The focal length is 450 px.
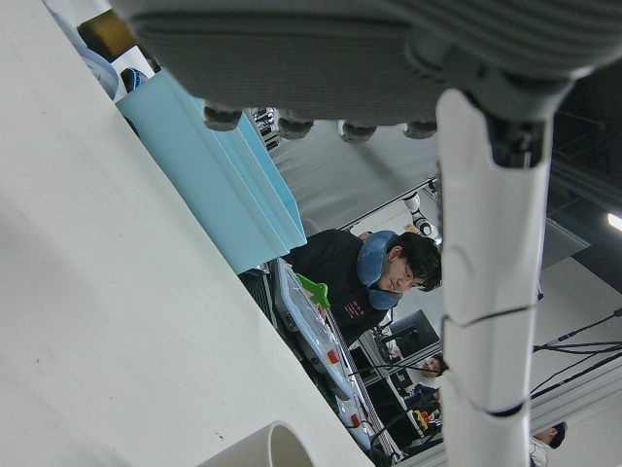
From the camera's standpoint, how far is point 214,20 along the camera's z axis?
0.073 metres

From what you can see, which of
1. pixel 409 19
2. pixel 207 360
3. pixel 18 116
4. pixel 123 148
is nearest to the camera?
pixel 409 19

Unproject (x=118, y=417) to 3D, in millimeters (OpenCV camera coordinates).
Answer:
(-129, 124, 298)

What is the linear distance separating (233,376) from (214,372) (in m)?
0.043

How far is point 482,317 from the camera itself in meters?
0.093

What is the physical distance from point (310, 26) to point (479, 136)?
0.108ft

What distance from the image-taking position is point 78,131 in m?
0.448

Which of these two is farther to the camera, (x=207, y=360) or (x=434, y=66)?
(x=207, y=360)

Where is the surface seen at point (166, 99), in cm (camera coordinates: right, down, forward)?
(-19.3, -17.4, 59.3)

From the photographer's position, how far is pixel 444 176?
85mm

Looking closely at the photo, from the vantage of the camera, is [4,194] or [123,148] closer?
[4,194]

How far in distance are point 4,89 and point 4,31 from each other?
86 millimetres

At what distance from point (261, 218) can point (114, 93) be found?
271 mm

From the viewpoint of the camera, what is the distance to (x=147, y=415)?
327mm

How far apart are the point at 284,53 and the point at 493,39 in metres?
0.034

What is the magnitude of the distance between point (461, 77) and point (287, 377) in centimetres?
65.3

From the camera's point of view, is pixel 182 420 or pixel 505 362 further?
pixel 182 420

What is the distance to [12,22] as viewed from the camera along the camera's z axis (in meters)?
0.430

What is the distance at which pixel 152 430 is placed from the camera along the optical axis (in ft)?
1.063

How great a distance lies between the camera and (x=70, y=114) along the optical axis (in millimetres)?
451

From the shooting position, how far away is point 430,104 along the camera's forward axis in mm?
87

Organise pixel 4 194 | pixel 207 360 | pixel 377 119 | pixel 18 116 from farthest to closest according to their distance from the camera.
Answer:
pixel 207 360, pixel 18 116, pixel 4 194, pixel 377 119

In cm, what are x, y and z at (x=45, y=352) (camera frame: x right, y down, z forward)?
(-16.0, 7.2, 26.8)
